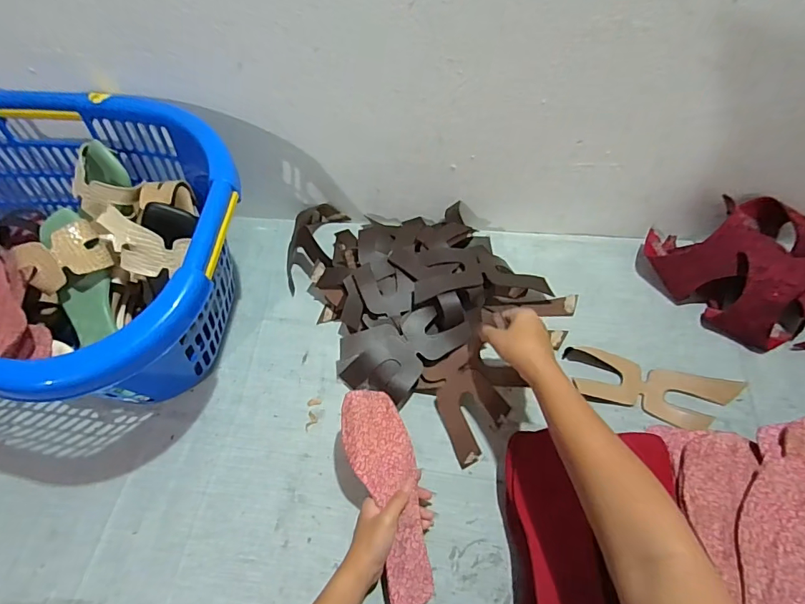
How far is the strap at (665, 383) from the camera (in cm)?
60.7
